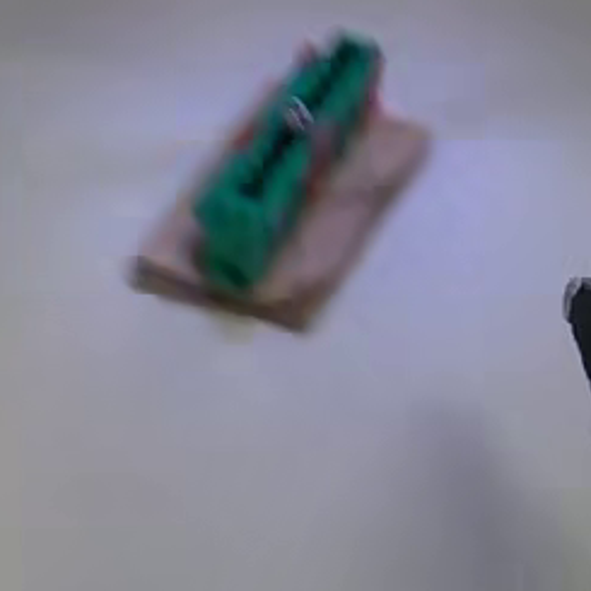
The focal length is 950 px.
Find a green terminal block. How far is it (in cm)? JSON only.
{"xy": [249, 206], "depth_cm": 13.3}
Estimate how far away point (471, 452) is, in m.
0.110
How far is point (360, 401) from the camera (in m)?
0.118
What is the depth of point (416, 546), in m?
0.101
